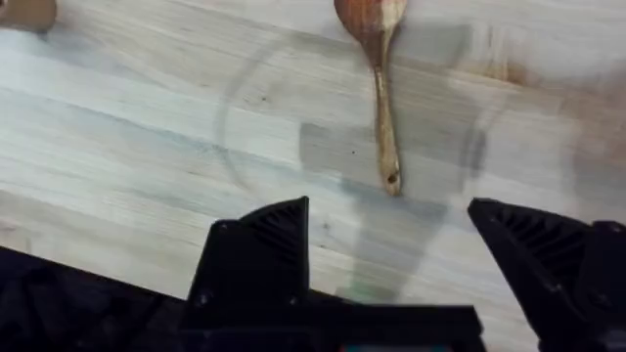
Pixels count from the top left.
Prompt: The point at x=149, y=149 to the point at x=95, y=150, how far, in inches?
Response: 3 inches.

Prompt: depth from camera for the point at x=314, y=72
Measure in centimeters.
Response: 37 centimeters.

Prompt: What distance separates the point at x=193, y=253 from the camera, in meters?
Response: 0.46 meters.

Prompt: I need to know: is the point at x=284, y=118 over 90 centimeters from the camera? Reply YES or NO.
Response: NO.

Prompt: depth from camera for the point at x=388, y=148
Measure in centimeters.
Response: 37 centimeters.

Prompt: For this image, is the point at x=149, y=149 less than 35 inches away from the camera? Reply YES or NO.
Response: YES.

